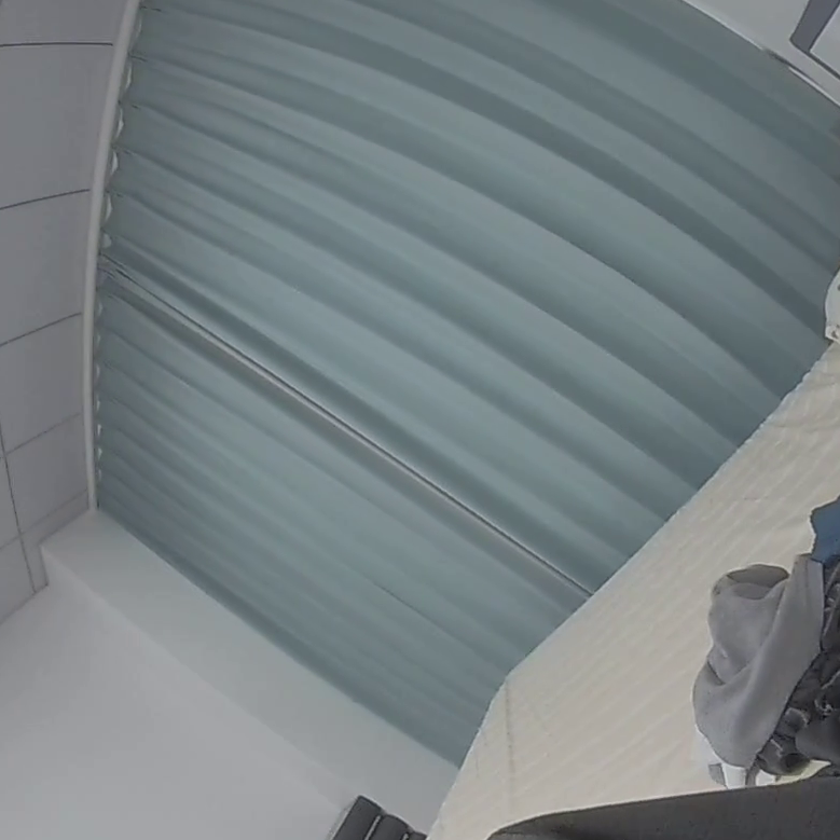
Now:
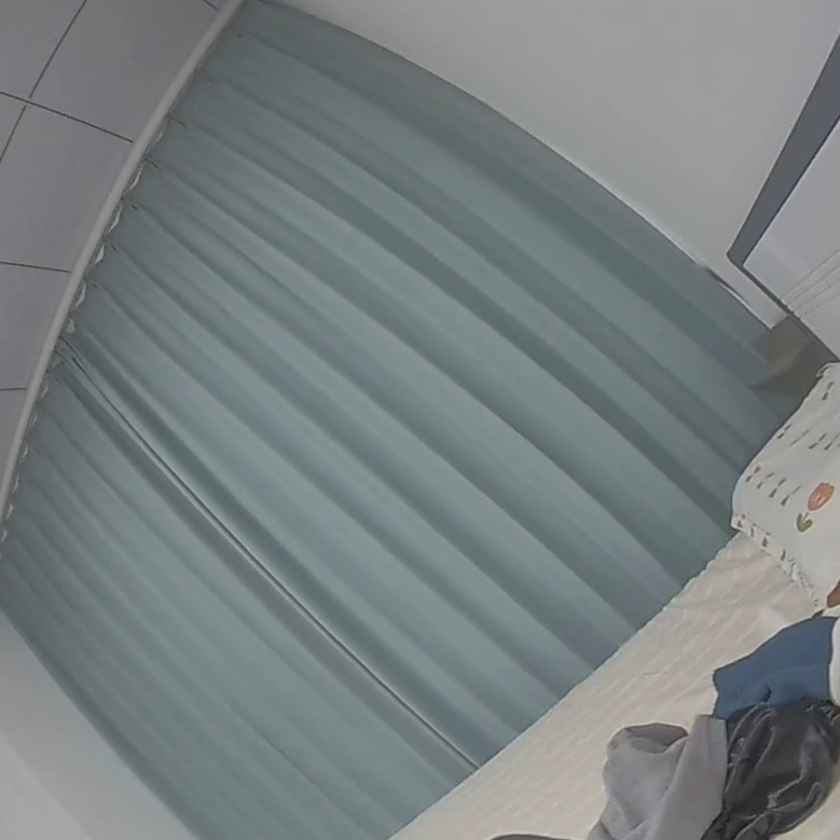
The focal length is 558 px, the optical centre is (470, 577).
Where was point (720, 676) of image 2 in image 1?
[817, 517]
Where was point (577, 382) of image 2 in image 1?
[644, 191]
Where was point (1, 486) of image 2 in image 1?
[84, 409]
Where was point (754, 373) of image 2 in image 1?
[837, 163]
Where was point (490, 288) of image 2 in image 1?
[532, 105]
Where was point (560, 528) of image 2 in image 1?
[646, 348]
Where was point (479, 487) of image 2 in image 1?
[556, 317]
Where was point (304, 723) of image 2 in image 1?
[419, 570]
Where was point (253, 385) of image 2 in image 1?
[305, 253]
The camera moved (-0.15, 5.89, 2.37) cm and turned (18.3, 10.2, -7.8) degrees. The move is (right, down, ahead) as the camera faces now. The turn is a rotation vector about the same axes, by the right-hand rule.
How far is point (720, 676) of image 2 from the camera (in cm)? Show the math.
Match in image 1: (817, 517)
Lens distortion: too large to triangulate
Estimated depth ≈ 60.1 cm
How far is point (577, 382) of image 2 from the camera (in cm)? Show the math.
Match in image 1: (644, 191)
Lens distortion: too large to triangulate
Estimated depth ≈ 156.5 cm
